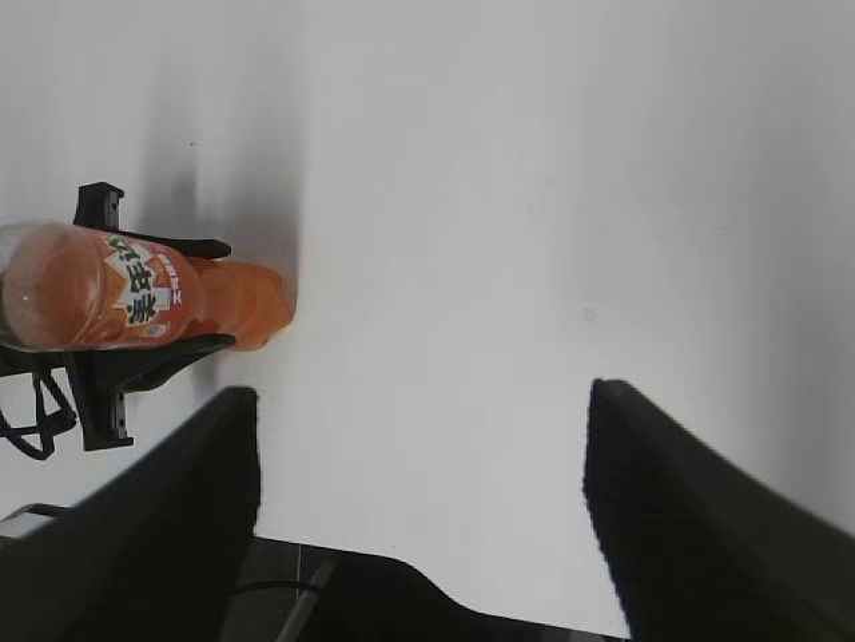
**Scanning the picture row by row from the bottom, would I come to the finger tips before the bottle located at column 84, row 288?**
yes

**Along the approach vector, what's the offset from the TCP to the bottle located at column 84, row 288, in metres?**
0.178

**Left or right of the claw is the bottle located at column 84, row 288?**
left

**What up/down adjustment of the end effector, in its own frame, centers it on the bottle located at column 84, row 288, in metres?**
down by 0.047

